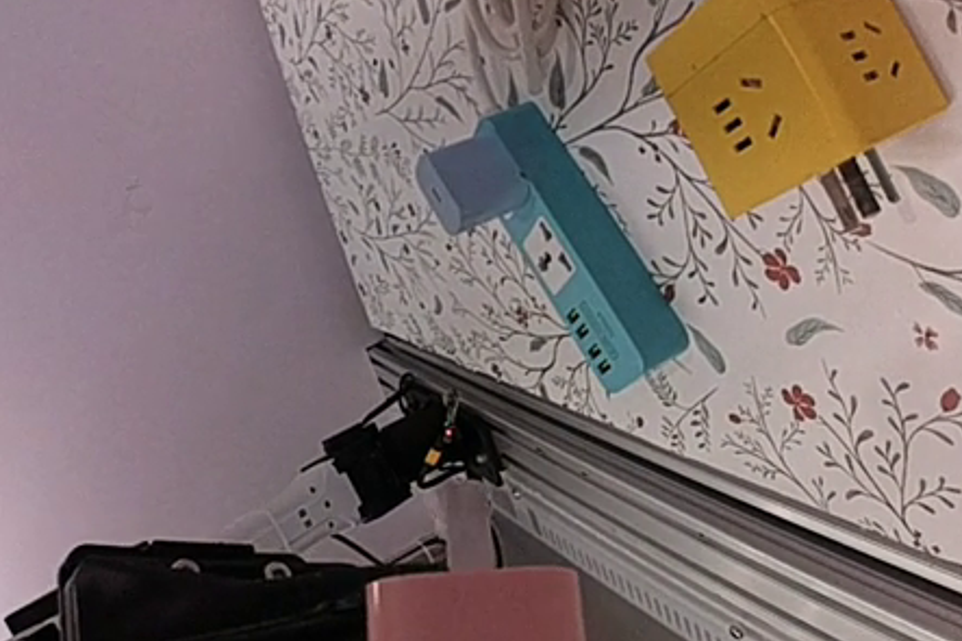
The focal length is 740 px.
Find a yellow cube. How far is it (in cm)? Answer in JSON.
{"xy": [795, 70], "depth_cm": 17.4}
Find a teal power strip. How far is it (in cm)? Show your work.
Pixel: (511, 172)
Edge pixels: (473, 139), (634, 381)
Span in pixels = sqrt((634 - 473)^2 + (381 - 139)^2) = 291 px
Real span: about 14.6 cm
Distance from the camera = focal length * real span / span in pixels = 740 * 14.6 / 291 = 37.1 cm
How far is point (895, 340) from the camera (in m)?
0.251
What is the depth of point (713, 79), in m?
0.199
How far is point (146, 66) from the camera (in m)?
0.733
